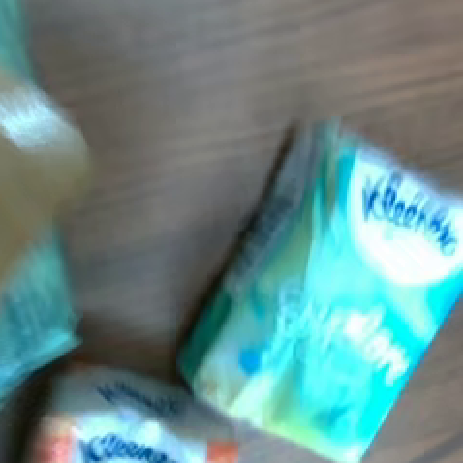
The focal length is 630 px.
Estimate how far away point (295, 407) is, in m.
0.15
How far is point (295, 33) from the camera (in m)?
0.16
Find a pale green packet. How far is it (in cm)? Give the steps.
Location: (355, 266)
Endpoints: (265, 430), (403, 170)
Size in the image = sqrt((403 - 265)^2 + (430 - 170)^2) = 294 px
Physical size ≈ 7.1 cm
Distance = focal length * physical size / size in the image = 630 * 7.1 / 294 = 15.2 cm
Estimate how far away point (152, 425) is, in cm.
15.8
